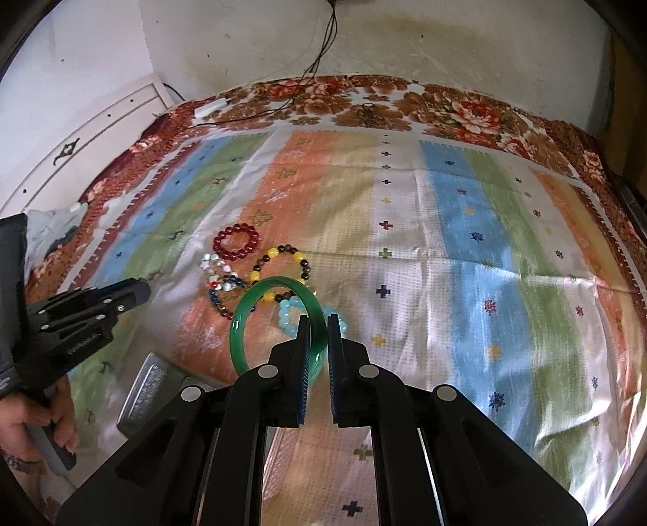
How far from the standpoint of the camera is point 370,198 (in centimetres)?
38.8

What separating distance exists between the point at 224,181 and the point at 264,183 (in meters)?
0.10

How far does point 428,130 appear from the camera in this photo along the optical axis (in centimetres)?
57.1

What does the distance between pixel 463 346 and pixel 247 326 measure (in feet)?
0.79

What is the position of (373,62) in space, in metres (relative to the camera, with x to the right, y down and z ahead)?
(0.189, -0.744, 0.677)

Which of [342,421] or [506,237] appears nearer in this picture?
[342,421]

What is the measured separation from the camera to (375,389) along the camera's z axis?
0.07m

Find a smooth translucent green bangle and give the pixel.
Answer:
[259,301]

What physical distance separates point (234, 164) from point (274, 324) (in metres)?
0.40

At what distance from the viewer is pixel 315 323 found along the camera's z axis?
0.394ft

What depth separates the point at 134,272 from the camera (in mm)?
329

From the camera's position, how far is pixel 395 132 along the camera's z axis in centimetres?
55.9

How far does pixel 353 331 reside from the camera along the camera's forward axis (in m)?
0.25

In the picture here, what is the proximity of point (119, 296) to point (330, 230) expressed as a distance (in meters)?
0.27

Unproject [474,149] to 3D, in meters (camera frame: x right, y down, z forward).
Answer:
(0.400, -0.304, 0.512)

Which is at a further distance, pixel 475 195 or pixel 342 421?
pixel 475 195

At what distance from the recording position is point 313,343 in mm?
115

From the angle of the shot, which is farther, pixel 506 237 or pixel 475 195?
pixel 475 195
